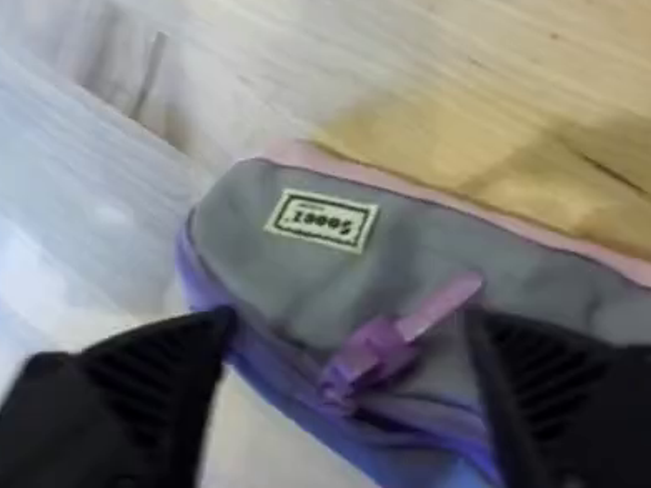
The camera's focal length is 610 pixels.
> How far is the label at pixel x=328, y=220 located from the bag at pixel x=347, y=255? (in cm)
Around 1.7 cm, point to point.
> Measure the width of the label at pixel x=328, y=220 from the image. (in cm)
It's about 1.9 cm across.
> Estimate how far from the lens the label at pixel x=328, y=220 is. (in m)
The camera is 0.224 m from the label at pixel x=328, y=220.
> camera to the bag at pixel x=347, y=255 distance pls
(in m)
Maybe 0.216 m.
